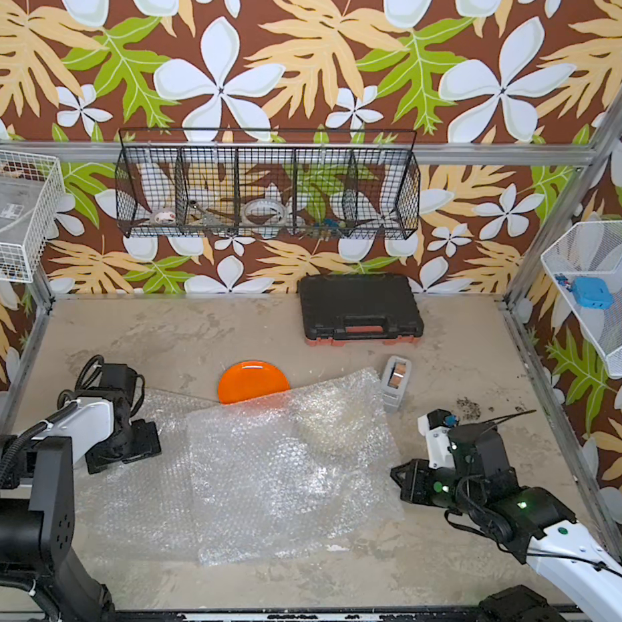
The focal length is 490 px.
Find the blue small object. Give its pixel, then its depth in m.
(594, 292), 0.874 m
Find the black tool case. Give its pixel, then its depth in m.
(341, 309), 1.208 m
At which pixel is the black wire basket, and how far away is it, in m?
(181, 184), 0.983 m
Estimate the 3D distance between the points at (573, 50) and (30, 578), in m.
1.117
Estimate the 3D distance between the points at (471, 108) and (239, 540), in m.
0.879
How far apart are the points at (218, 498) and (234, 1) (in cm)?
81.3
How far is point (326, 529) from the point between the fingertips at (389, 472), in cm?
14.5
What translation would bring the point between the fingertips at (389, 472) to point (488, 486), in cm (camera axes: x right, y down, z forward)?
6.9, -3.5, -20.8
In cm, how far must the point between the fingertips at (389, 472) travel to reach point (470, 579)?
22.3
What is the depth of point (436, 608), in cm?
80.1
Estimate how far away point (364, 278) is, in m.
1.200
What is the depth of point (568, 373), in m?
1.060
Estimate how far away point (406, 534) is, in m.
0.862
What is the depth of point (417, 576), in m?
0.824
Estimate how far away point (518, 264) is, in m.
1.194
